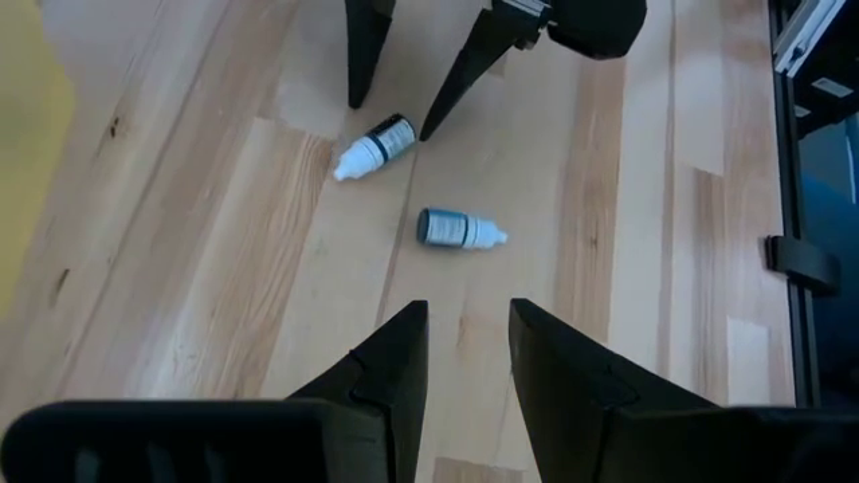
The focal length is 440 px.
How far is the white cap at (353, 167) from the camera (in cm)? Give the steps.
Real size ≈ 2.5 cm
Endpoints: (341, 180), (375, 146)
Size in the image = √((375 - 341)² + (180 - 146)²) = 48 px
Distance from the camera = focal length × real size / size in the image = 440 × 2.5 / 48 = 22.9 cm
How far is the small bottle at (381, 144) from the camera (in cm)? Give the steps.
Real size ≈ 5.0 cm
Endpoints: (336, 177), (409, 125)
Size in the image = √((409 - 336)² + (177 - 125)²) = 90 px
Distance from the camera = focal length × real size / size in the image = 440 × 5.0 / 90 = 24.4 cm
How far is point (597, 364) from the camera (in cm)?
7.0
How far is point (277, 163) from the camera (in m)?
0.225
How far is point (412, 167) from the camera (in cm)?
24.5
